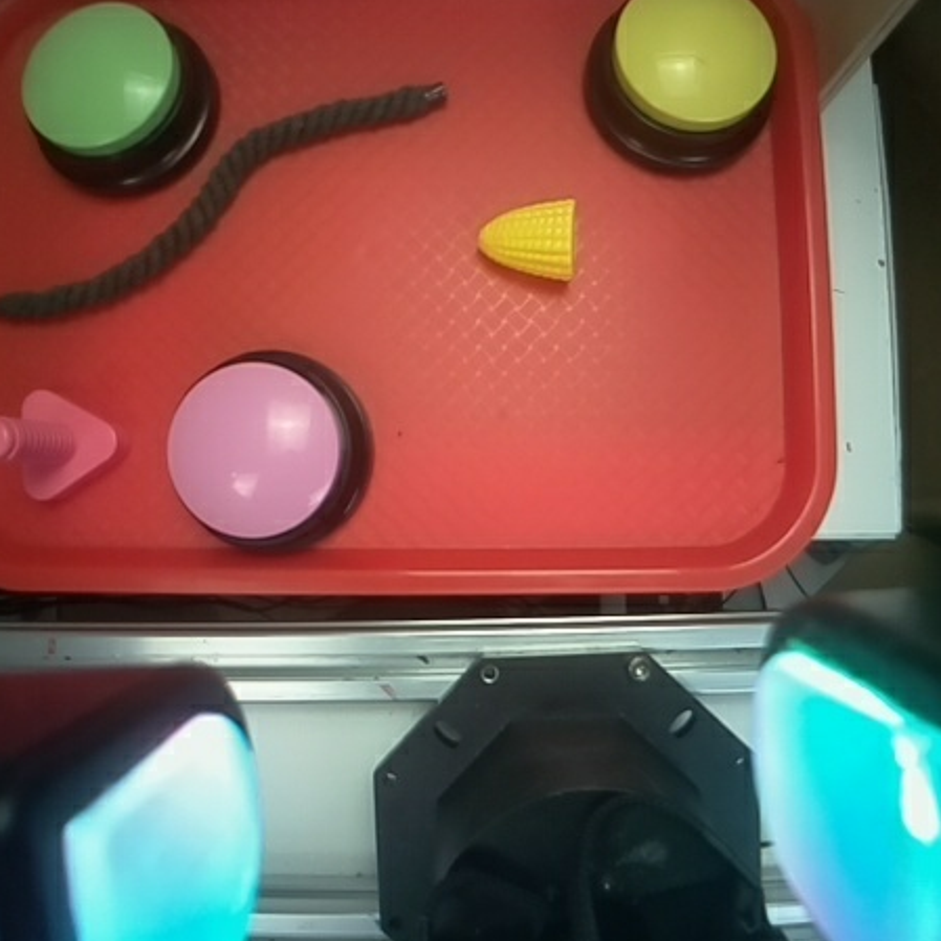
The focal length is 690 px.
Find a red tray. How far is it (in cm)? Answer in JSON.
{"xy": [711, 476], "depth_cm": 30.9}
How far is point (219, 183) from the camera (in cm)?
30.2
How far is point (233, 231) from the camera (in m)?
0.308
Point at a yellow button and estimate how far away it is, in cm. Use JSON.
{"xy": [694, 59], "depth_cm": 28.3}
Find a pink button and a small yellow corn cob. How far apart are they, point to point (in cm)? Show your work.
Pink button: at (265, 451), depth ≈ 26.8 cm
Small yellow corn cob: at (533, 239), depth ≈ 28.8 cm
Gap in the image plane ≈ 13.8 cm
Depth gap = 28.8 - 26.8 = 2.0 cm
Distance = √(gap in the image plane² + depth gap²) = √(13.8² + 2.0²) = 13.9 cm
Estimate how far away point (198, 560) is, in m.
0.294
